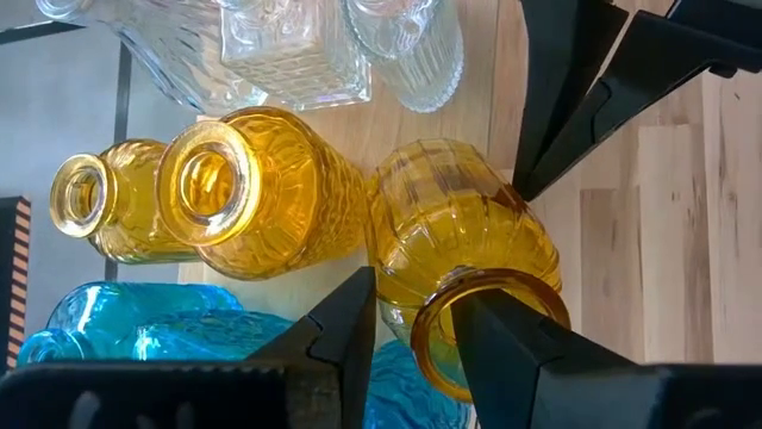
<question>After a horizontal flip of the picture, would the yellow vase at pixel column 260, row 197 sit further to the left or right than the amber vase at pixel column 458, row 240?
[1] left [2] right</question>
<answer>2</answer>
<question>Suppose this picture is shown in a mirrored, selfie-style preview. Does the amber vase at pixel column 458, row 240 appear on the left or right side of the yellow vase at pixel column 260, row 197?
[1] left [2] right</question>
<answer>1</answer>
